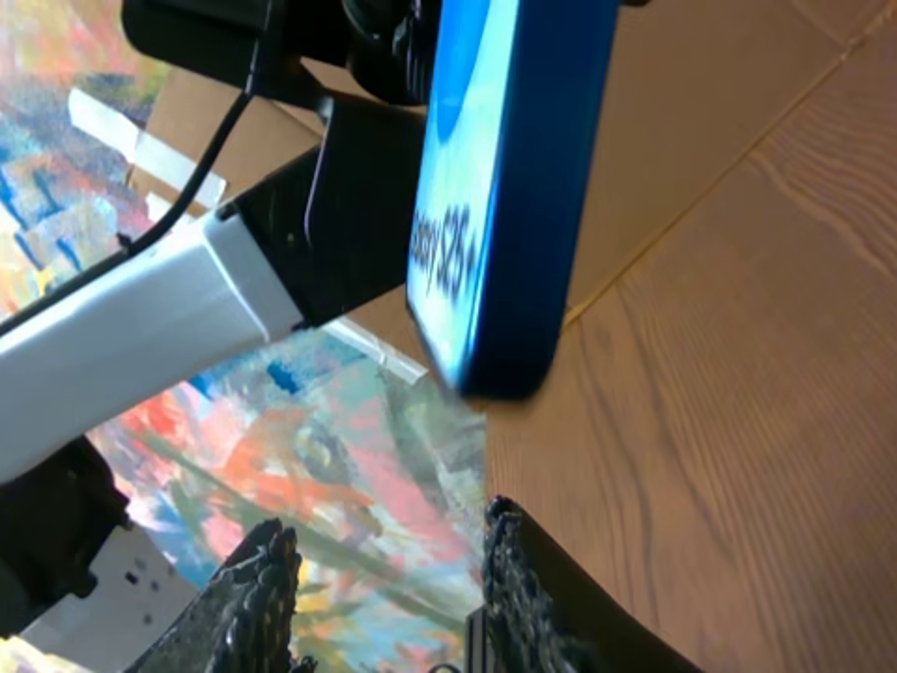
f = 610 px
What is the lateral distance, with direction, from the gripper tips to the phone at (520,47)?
1.3 centimeters right
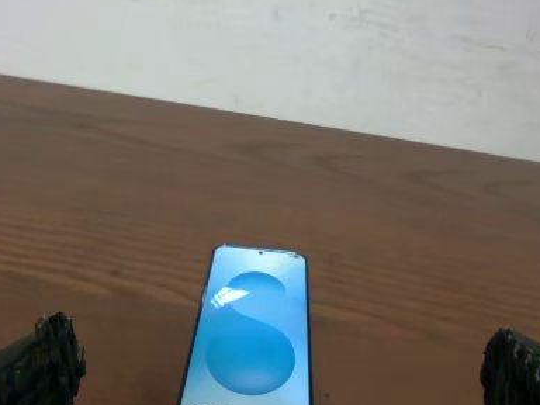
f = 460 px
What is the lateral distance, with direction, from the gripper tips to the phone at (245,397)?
2.0 centimeters left
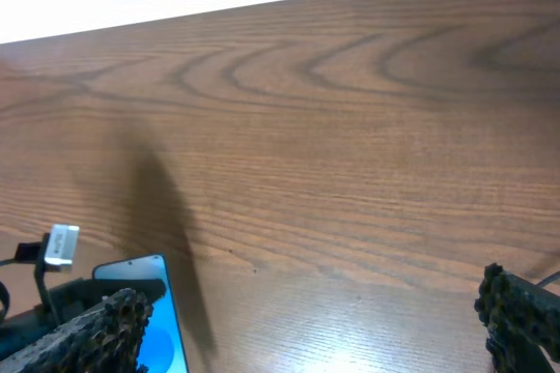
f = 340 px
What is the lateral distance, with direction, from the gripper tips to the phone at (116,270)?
19.9 centimeters left
